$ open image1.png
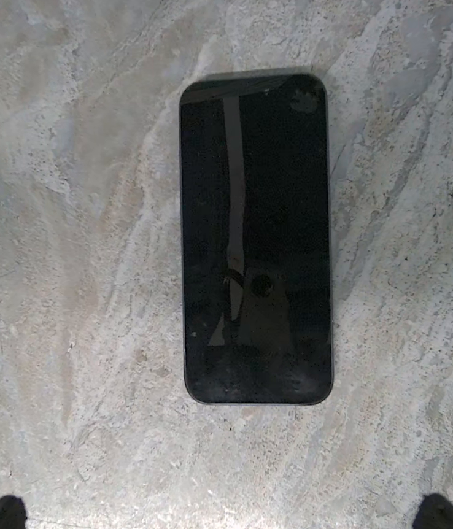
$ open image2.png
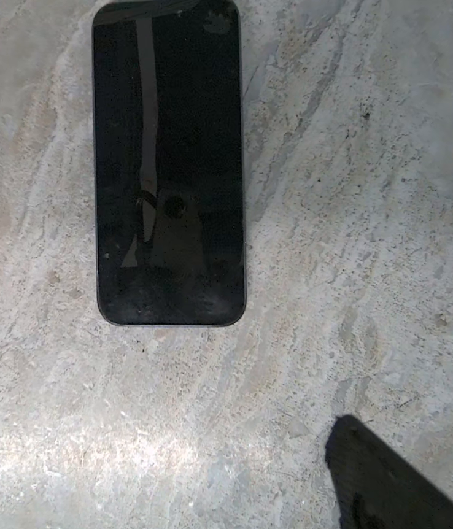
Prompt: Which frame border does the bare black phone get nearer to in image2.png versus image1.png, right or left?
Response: Left.

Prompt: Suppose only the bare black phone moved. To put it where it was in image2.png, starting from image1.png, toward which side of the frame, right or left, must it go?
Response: Left.

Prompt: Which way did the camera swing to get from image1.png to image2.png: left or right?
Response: Right.

